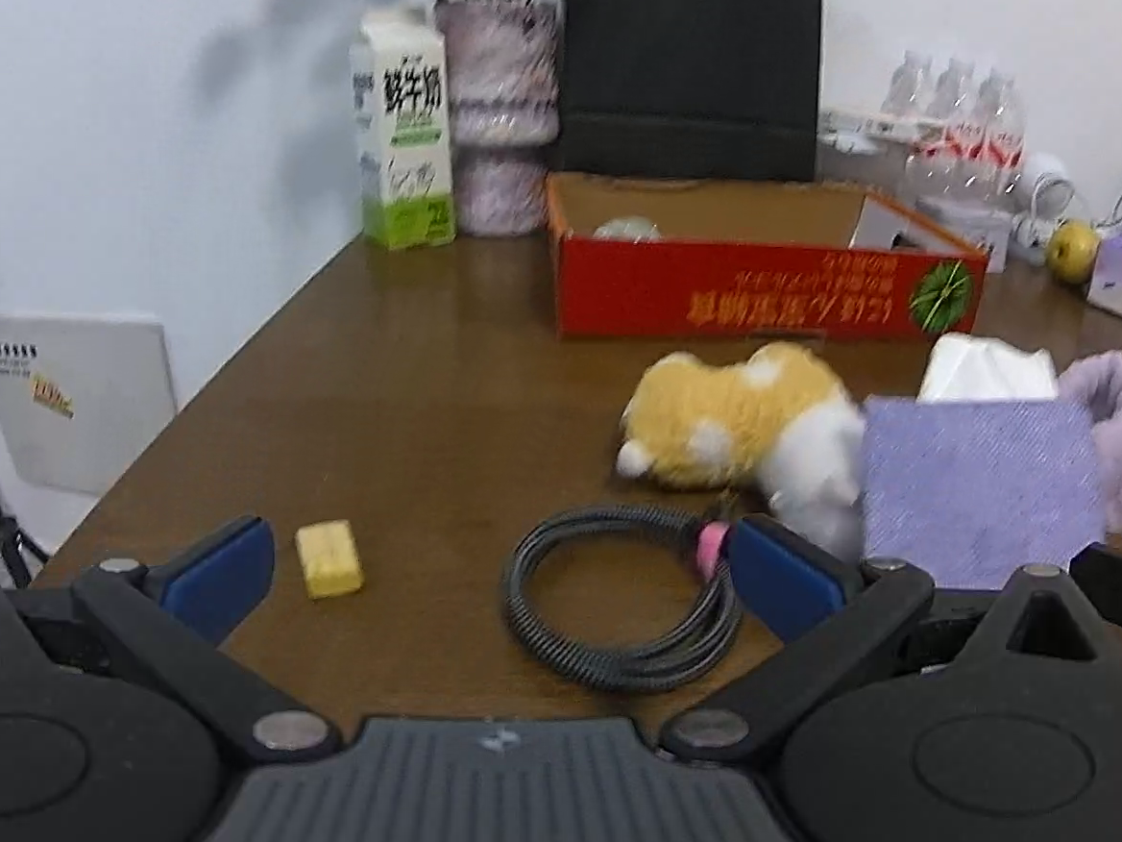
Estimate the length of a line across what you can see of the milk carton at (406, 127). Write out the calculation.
Physical size ≈ 8.7 cm
Edge pixels: (359, 131), (449, 125)
Apparent size = √((449 - 359)² + (131 - 125)²) = 90 px
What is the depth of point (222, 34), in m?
0.783
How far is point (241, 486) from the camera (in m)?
0.329
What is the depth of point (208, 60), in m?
0.797
